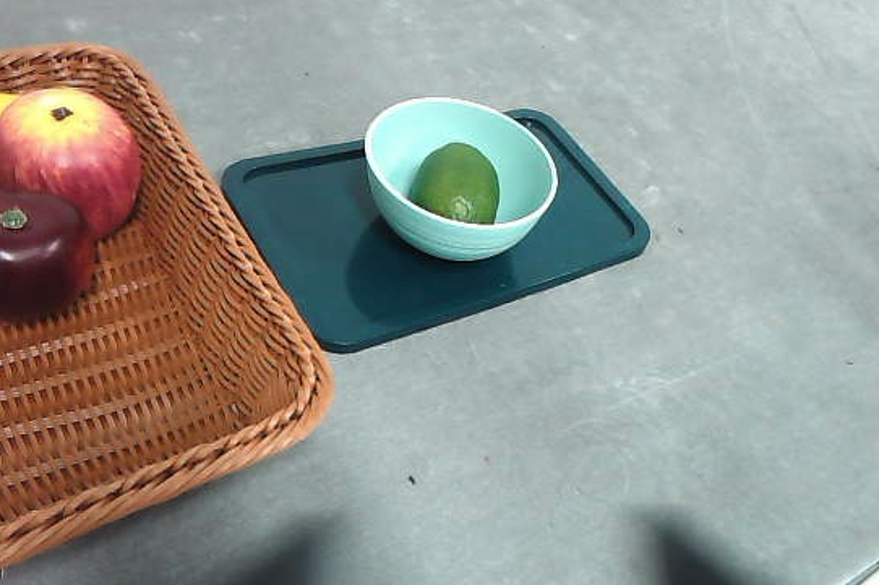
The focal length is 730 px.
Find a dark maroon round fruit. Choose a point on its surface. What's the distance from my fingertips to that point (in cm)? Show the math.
Where the fingertips would meet: pixel (495, 529), depth ≈ 12.3 cm
Dark maroon round fruit: pixel (20, 248), depth ≈ 32.9 cm
Forward = object depth − fingertip depth = 32.9 − 12.3 = 20.6 cm
Right of the fingertips ≈ -20.9 cm
Down from the fingertips ≈ -7.6 cm
Total distance = √(forward² + right² + down²) = √(20.6² + (-20.9)² + (-7.6)²) = 30.3 cm
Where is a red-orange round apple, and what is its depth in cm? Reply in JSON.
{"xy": [68, 156], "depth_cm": 36.1}
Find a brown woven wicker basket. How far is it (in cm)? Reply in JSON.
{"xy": [154, 386], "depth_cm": 36.6}
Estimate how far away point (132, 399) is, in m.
0.358
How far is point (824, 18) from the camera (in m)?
0.849
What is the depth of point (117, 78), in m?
0.424
